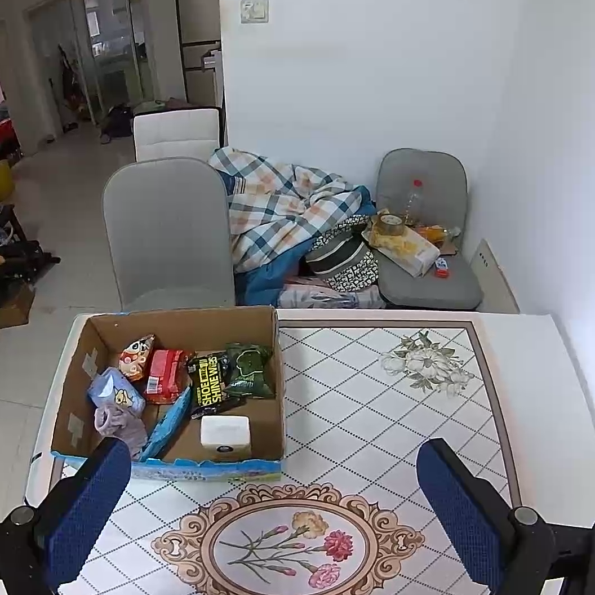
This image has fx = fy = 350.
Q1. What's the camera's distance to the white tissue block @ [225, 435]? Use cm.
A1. Approx. 44.0 centimetres.

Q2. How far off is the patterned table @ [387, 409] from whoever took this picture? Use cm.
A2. Approx. 57.0 centimetres.

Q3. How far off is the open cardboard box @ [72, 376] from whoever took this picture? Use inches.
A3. Approx. 19.7 inches.

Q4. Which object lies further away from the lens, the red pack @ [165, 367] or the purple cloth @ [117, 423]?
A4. The red pack.

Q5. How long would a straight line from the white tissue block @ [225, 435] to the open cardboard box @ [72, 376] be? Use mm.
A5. Approx. 279 millimetres.

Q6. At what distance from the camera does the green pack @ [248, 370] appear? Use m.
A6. Approx. 0.544 metres.

